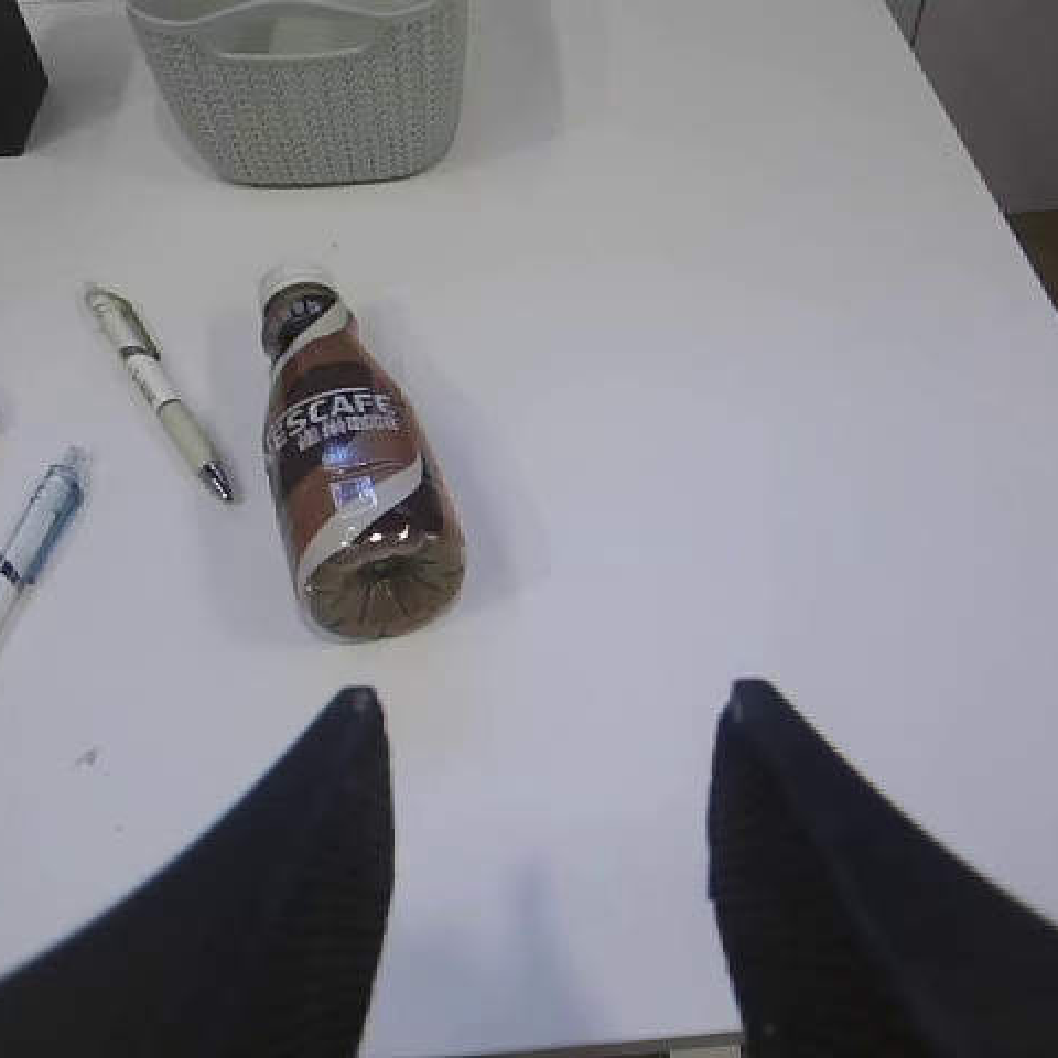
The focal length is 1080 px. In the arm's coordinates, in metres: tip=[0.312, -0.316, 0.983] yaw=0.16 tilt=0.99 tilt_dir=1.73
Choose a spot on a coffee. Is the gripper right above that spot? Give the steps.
Coffee: pixel (349, 457)
Where the gripper would land: (540, 996)
Offset right in the image ≈ -0.062 m
Offset up in the image ≈ 0.158 m
Image right, in the arm's axes = (cos(yaw), sin(yaw)) = (cos(0.16), sin(0.16)) = (0.987, 0.159)
Image up, in the arm's axes = (-sin(yaw), cos(yaw)) = (-0.159, 0.987)
Move = offset right · image right + offset up · image up = -0.062 · (0.987, 0.159) + 0.158 · (-0.159, 0.987) = (-0.086, 0.146) m
Target = tip + move = (0.312, -0.316) + (-0.086, 0.146) = (0.226, -0.170) m
Distance to move = √((-0.086)² + 0.146²) = 0.169 m
Lined up (within 0.02 m)? 0.169 ≥ 0.02, so no
